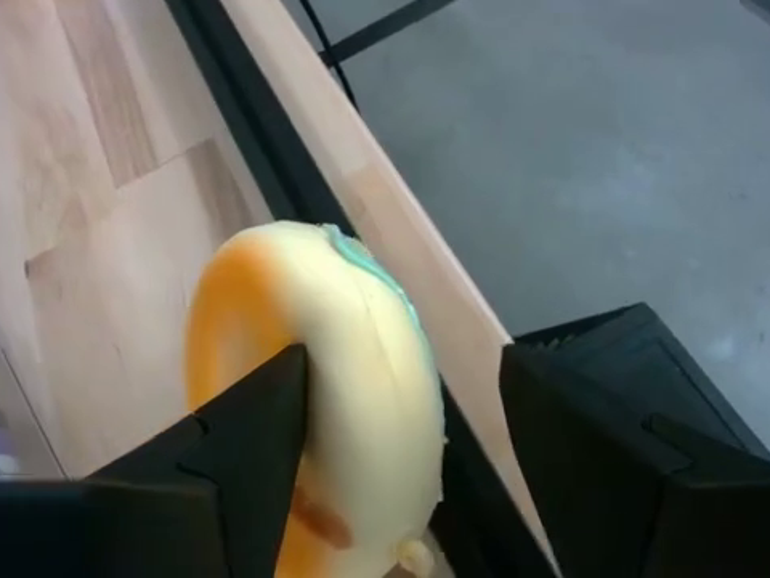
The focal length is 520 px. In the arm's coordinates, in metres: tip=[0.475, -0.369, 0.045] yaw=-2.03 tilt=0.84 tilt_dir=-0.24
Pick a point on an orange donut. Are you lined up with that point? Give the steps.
Orange donut: at (320, 400)
Spot straight below the gripper: (414, 377)
Offset right in the picture ≈ -0.017 m
Offset up in the picture ≈ -0.007 m
Picture right, in the arm's axes = (cos(yaw), sin(yaw)) = (cos(-2.03), sin(-2.03)) = (-0.443, -0.896)
Picture up, in the arm's axes = (-sin(yaw), cos(yaw)) = (0.896, -0.443)
Move = offset right × picture right + offset up × picture up = -0.017 × (-0.443, -0.896) + (-0.007) × (0.896, -0.443) = (0.001, 0.018) m
Target = tip + move = (0.475, -0.369) + (0.001, 0.018) = (0.476, -0.351) m
Distance to move = √(0.001² + 0.018²) = 0.018 m
Lined up (within 0.02 m)? 0.018 < 0.02, so yes
